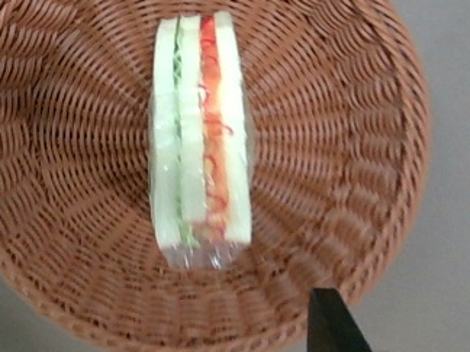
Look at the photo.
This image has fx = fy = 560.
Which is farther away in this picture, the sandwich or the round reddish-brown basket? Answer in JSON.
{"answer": "round reddish-brown basket"}

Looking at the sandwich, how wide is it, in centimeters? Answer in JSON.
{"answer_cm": 5.6}

